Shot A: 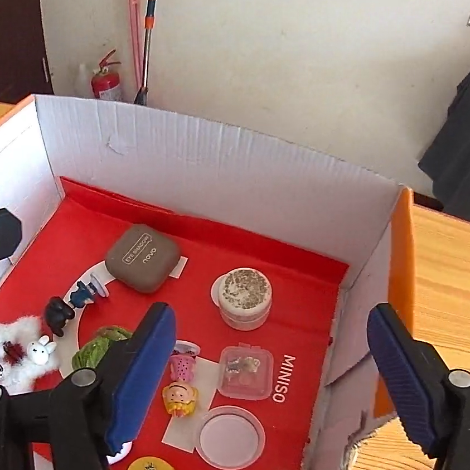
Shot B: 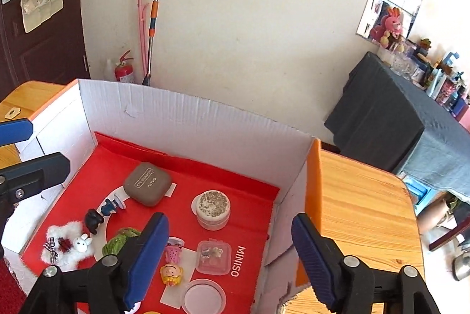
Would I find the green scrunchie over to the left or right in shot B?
left
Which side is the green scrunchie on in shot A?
left
